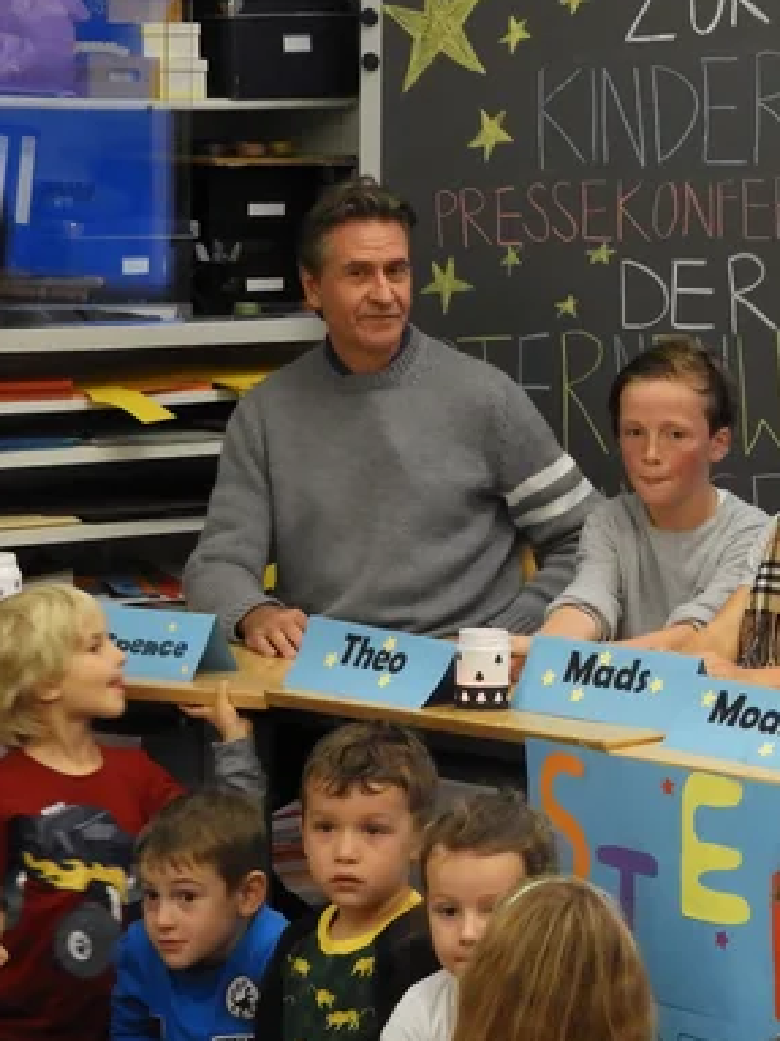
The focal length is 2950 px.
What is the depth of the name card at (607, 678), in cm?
349.8
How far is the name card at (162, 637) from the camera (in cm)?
389.8
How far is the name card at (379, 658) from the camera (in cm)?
370.1
